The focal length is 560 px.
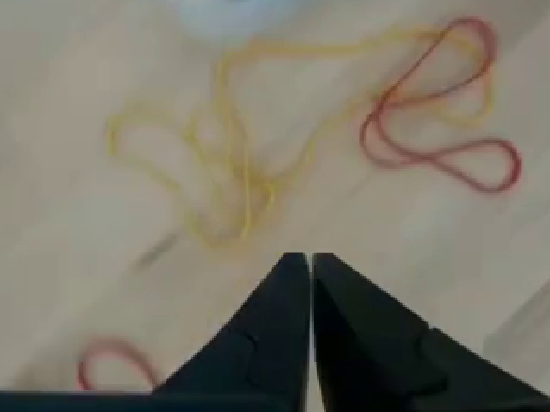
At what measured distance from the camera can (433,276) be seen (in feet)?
0.89

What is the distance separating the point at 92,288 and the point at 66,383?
4.6cm

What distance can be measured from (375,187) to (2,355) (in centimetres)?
19.2

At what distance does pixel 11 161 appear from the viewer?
0.26 meters

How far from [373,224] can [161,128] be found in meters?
0.11

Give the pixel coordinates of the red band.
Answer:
[426,156]

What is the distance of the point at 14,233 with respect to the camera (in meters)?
0.26

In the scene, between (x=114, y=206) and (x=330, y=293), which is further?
(x=114, y=206)

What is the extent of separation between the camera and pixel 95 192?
258 mm

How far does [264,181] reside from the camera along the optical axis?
0.869ft

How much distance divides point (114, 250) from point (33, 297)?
0.04 metres

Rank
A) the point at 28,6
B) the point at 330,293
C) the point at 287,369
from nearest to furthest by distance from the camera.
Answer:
the point at 287,369, the point at 330,293, the point at 28,6

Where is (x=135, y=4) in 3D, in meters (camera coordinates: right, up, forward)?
(-0.067, 0.096, 0.258)

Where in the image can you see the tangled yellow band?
[209, 159]

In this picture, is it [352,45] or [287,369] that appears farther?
[352,45]

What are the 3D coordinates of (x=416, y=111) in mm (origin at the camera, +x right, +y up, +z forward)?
(67, 46, 270)

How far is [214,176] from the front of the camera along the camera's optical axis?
0.26 meters

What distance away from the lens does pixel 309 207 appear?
267 mm

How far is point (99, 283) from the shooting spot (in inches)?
10.20
